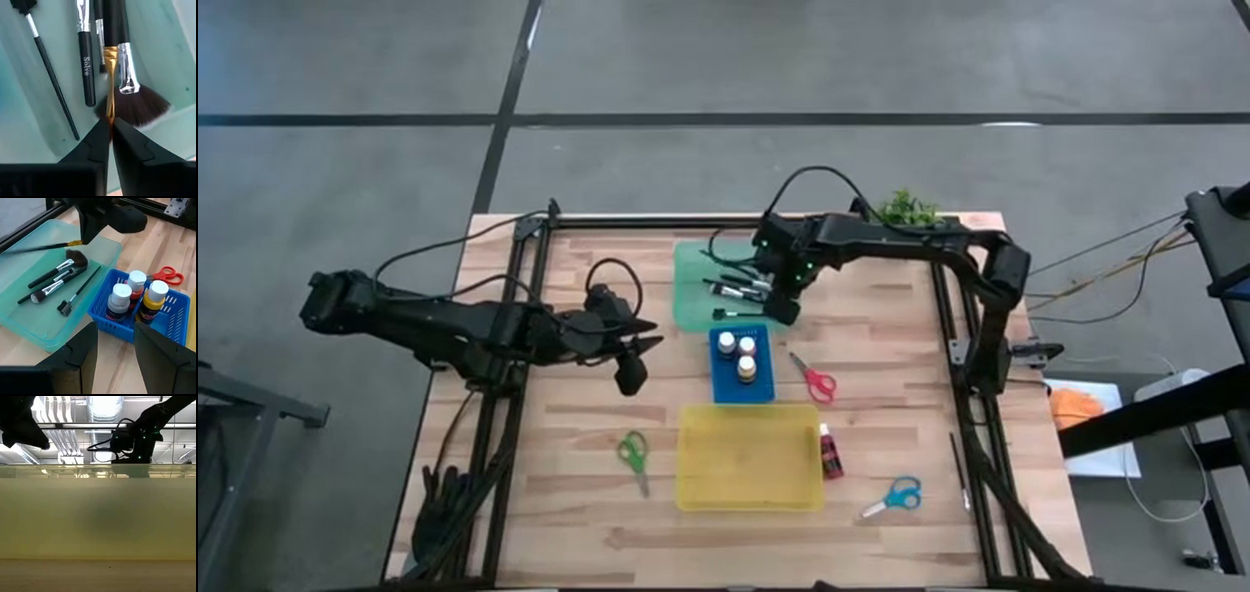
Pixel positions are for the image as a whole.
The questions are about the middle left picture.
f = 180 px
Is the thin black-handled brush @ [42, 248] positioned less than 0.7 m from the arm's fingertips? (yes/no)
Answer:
Yes.
